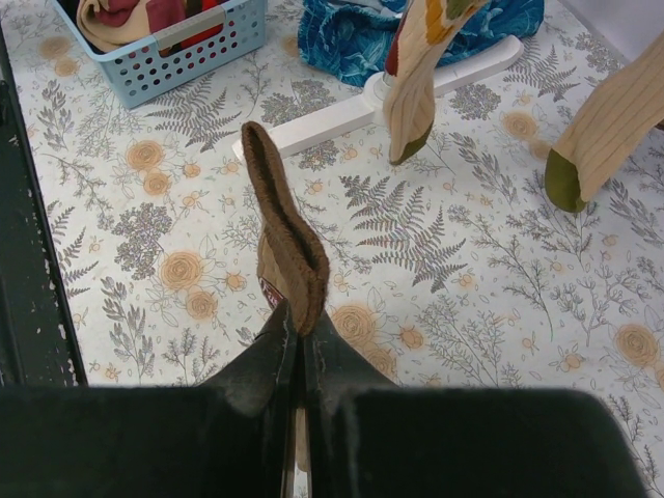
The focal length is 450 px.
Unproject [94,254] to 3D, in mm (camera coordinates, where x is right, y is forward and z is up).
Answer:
(-235, 429, -6)

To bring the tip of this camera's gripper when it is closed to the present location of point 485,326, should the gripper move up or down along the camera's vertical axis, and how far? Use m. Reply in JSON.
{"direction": "down", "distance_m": 0.052}

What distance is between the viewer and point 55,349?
0.39m

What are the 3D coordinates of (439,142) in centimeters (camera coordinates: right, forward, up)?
(12.0, 51.6, 12.0)

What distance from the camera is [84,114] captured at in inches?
19.72

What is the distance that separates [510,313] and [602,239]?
0.14 metres

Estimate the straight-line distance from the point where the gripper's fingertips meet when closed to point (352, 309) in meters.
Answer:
0.28

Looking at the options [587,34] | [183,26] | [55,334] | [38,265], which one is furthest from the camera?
[587,34]

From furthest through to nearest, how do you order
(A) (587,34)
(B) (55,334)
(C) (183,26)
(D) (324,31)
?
(A) (587,34)
(D) (324,31)
(C) (183,26)
(B) (55,334)

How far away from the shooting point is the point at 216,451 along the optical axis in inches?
1.33

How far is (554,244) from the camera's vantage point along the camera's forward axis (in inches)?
18.52

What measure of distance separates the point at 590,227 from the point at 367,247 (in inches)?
9.28

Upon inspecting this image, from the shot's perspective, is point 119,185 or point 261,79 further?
point 261,79

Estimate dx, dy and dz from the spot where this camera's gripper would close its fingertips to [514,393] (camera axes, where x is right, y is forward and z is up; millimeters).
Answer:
(24, -114, 9)

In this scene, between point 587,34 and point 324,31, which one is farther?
point 587,34

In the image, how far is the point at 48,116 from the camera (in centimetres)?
49.7

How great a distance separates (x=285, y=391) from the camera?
0.260 ft

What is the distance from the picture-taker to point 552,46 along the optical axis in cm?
59.5

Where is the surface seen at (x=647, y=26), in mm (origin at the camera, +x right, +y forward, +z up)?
(381, 566, 269)

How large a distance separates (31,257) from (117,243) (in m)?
0.08

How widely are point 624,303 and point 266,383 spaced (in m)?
0.47

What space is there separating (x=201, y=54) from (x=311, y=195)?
212 mm

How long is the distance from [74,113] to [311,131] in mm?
278

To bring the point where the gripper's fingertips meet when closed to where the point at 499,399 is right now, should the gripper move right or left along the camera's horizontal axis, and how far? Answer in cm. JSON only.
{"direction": "right", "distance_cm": 2.3}

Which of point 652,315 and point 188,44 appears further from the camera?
point 188,44

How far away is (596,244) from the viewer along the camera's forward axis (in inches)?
18.65

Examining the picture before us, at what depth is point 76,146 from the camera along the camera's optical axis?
482 millimetres
